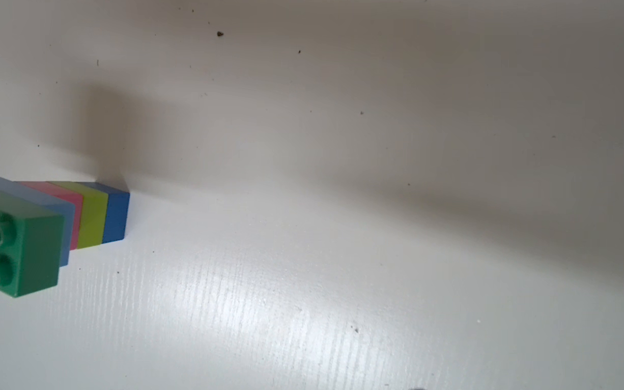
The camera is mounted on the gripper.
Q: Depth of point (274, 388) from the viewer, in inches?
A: 7.9 in.
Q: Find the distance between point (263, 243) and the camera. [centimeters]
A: 19.9 cm.
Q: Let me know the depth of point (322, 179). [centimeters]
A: 19.2 cm.
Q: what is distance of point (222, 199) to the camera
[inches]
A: 8.0 in.
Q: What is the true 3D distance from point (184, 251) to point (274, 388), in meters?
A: 0.097 m.
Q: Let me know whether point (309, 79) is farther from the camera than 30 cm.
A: No.
